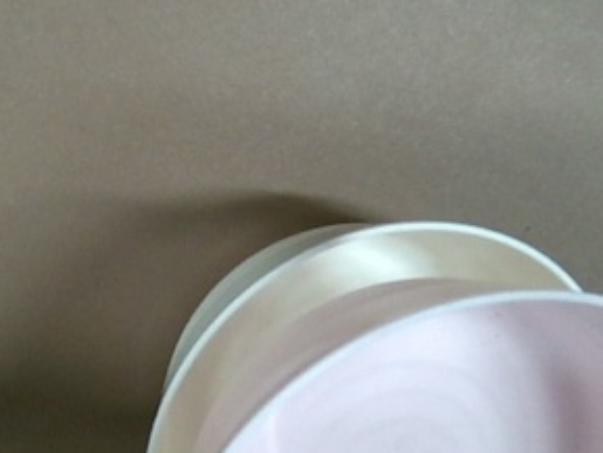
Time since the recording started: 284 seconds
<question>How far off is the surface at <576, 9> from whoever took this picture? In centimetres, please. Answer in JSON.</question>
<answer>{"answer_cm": 21.6}</answer>
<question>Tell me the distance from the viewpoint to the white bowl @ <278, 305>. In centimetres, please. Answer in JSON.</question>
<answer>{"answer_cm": 19.2}</answer>
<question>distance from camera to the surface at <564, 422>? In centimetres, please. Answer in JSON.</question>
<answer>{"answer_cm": 19.0}</answer>
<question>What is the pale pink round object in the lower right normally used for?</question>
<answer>Holding food or liquid</answer>
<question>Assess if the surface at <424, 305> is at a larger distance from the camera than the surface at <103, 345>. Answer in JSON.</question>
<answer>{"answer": false}</answer>
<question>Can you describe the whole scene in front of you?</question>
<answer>I see round, bowl-like containers in the lower right, a pale pink one in front with a cream-coloured one behind it. They are partly cut off by the edge of the view. The background is a plain brown surface with soft shadows to the left of the containers.</answer>
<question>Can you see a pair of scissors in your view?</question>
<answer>No, there are no scissors in view.</answer>
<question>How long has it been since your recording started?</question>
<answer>It has been 284 seconds since the recording started.</answer>
